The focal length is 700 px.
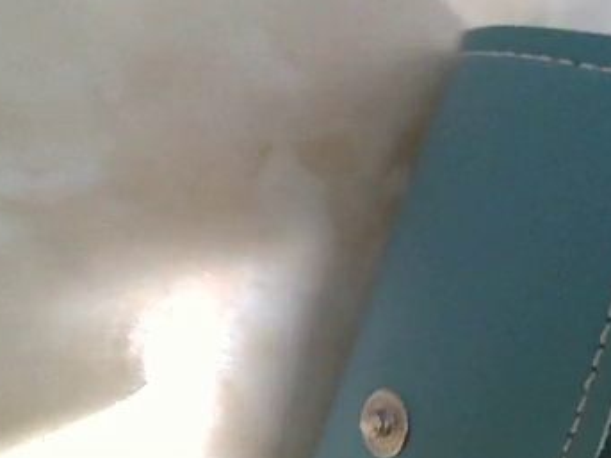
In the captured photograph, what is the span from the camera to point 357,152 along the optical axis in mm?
113

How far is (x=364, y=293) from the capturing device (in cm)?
12.2

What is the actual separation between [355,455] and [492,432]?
0.088ft

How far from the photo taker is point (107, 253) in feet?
0.337

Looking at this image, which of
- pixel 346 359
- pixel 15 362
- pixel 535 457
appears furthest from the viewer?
pixel 346 359

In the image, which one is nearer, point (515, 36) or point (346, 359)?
point (515, 36)

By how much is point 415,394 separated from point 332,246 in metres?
0.030

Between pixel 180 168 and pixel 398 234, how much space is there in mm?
33

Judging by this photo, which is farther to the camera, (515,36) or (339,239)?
(339,239)

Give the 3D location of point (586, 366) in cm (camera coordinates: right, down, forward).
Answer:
(3.3, 1.6, 7.7)

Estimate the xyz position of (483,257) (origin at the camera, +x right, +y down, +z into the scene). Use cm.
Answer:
(2.4, 0.4, 9.1)

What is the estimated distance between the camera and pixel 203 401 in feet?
0.380

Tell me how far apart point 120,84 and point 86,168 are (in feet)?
0.039

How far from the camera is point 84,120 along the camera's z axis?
0.097 m

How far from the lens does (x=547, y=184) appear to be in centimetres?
8.5

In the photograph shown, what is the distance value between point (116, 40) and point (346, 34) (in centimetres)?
3.2

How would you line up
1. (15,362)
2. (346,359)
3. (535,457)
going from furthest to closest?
(346,359) → (15,362) → (535,457)

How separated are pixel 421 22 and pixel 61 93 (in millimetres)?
53

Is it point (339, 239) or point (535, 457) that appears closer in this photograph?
point (535, 457)

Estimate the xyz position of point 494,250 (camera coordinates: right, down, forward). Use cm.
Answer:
(2.5, 0.3, 9.0)

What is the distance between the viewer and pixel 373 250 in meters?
0.120

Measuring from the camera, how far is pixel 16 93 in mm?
93

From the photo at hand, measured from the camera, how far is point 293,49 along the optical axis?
10.4 centimetres
